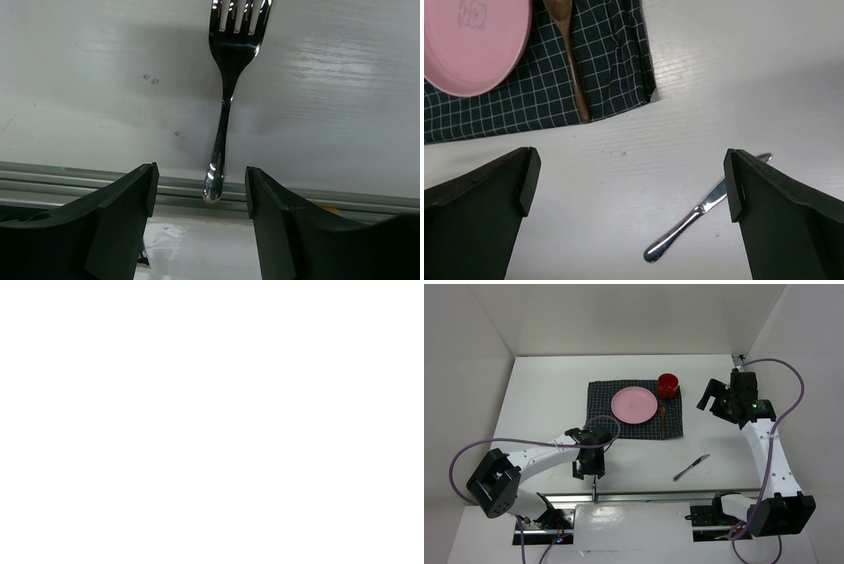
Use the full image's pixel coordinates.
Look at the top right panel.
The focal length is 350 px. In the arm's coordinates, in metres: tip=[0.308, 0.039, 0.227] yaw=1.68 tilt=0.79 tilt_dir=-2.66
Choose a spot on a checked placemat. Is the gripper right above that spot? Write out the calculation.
Checked placemat: pixel (609, 0)
Going straight down, the gripper lands at: (712, 101)
Offset right in the image ~ -0.106 m
Offset up in the image ~ 0.102 m
Image right, in the arm's axes = (cos(yaw), sin(yaw)) = (cos(1.68), sin(1.68)) = (-0.109, 0.994)
Image up, in the arm's axes = (-sin(yaw), cos(yaw)) = (-0.994, -0.109)
Move = offset right * image right + offset up * image up = -0.106 * (-0.109, 0.994) + 0.102 * (-0.994, -0.109) = (-0.090, -0.116) m
Goal = tip + move = (0.308, 0.039) + (-0.090, -0.116) = (0.218, -0.077) m
Length of the move = sqrt((-0.090)**2 + (-0.116)**2) = 0.147 m
Lined up (within 0.02 m)? 0.147 >= 0.02, so no
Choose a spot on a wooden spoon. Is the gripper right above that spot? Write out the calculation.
Wooden spoon: pixel (568, 49)
Going straight down, the gripper lands at: (712, 101)
Offset right in the image ~ -0.153 m
Offset up in the image ~ 0.052 m
Image right, in the arm's axes = (cos(yaw), sin(yaw)) = (cos(1.68), sin(1.68)) = (-0.109, 0.994)
Image up, in the arm's axes = (-sin(yaw), cos(yaw)) = (-0.994, -0.109)
Move = offset right * image right + offset up * image up = -0.153 * (-0.109, 0.994) + 0.052 * (-0.994, -0.109) = (-0.035, -0.158) m
Goal = tip + move = (0.308, 0.039) + (-0.035, -0.158) = (0.273, -0.119) m
Length of the move = sqrt((-0.035)**2 + (-0.158)**2) = 0.162 m
Lined up (within 0.02 m)? 0.162 >= 0.02, so no
